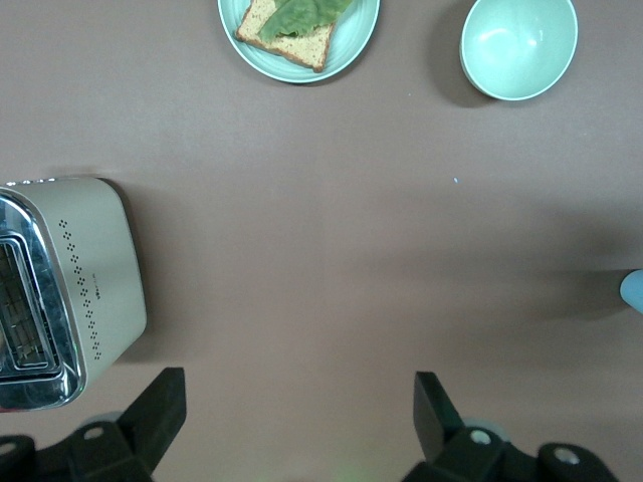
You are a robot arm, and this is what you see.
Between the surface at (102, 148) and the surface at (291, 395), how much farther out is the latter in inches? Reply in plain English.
by 3.5 inches
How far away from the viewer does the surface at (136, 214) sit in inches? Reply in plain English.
Estimated at 22.0 inches.
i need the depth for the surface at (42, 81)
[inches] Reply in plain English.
Around 20.4 inches.
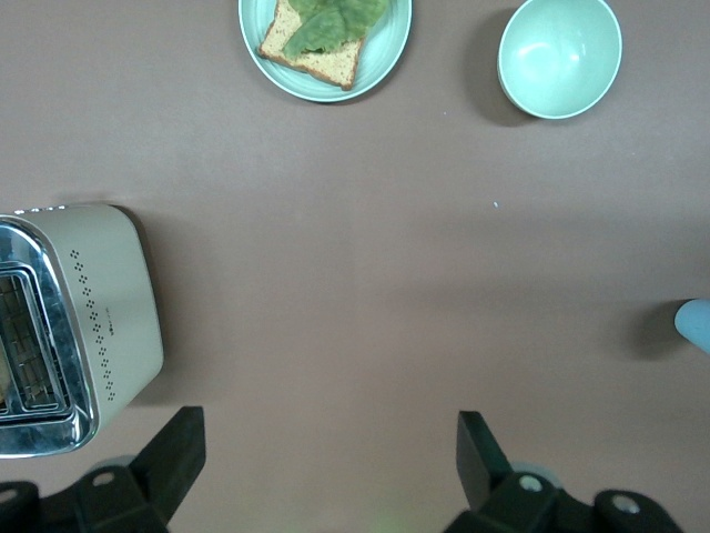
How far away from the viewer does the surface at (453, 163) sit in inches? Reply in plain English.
Estimated at 21.5 inches.
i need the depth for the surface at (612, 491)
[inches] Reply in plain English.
Around 3.9 inches.
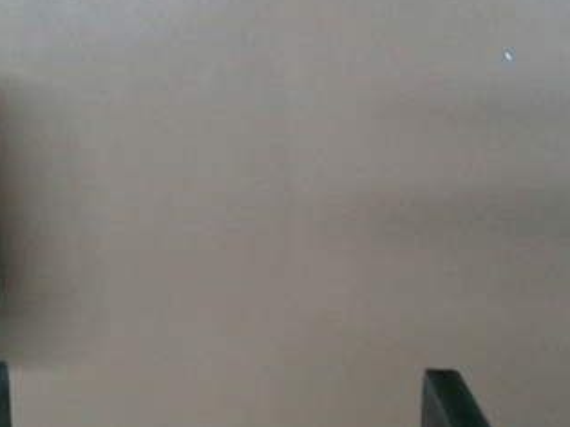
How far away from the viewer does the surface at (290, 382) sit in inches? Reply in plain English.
Estimated at 26.3 inches.
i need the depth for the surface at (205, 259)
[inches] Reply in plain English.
Around 25.1 inches.
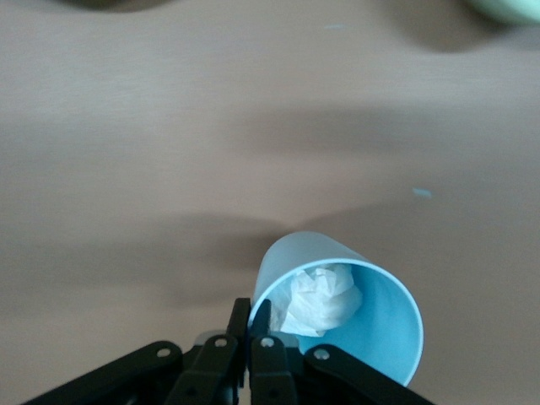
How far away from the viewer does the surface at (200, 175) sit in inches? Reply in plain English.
Estimated at 9.1 inches.
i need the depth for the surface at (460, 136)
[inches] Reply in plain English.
Around 9.3 inches.
